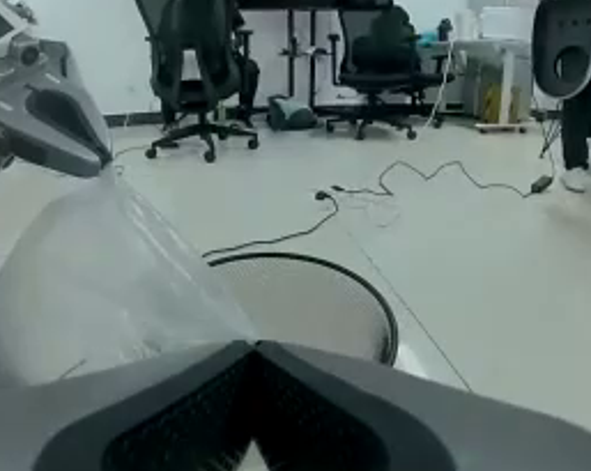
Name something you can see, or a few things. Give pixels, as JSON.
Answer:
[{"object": "bag", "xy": [90, 283]}]

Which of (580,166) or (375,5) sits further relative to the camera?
(375,5)

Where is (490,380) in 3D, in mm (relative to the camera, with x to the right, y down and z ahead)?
(338, 256, 559)

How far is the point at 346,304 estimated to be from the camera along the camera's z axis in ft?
1.243

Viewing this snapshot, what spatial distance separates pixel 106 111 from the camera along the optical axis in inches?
113.19

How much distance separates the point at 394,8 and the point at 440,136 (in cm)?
109.3

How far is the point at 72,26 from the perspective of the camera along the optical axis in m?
2.422

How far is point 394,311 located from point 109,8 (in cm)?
332.8

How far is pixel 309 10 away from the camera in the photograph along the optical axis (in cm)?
250.6

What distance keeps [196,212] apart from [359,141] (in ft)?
4.656

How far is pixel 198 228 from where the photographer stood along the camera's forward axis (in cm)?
107.5

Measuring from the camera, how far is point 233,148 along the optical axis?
2085mm

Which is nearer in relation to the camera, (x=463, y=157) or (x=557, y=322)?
(x=557, y=322)

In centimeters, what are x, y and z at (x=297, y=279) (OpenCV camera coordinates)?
(0.3, 5.2, 41.0)

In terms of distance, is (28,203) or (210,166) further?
(210,166)

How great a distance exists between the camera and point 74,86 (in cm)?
26.5

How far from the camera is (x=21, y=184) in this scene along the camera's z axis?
1.409 metres

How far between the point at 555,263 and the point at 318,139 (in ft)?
5.738
